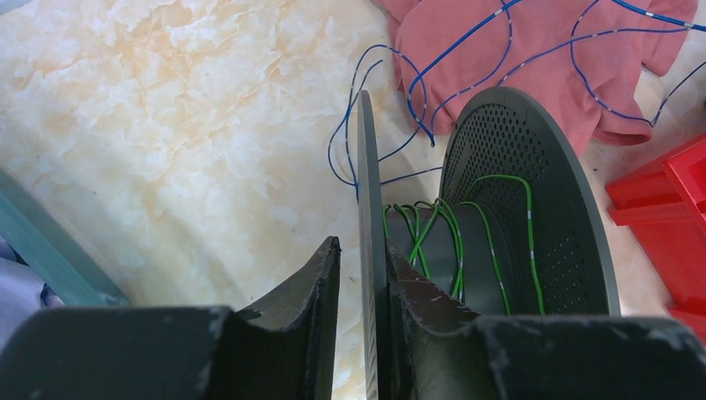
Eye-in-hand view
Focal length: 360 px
| left or right from the fingertips to the red plastic bin seen at column 658, row 195 | Right |
| TCP lateral offset to the pink cloth seen at column 430, row 22 | 5.2 cm to the right |
| the red plastic bin seen at column 658, row 195 forward offset from fingertips along the gripper's pointing direction | 8.4 cm |
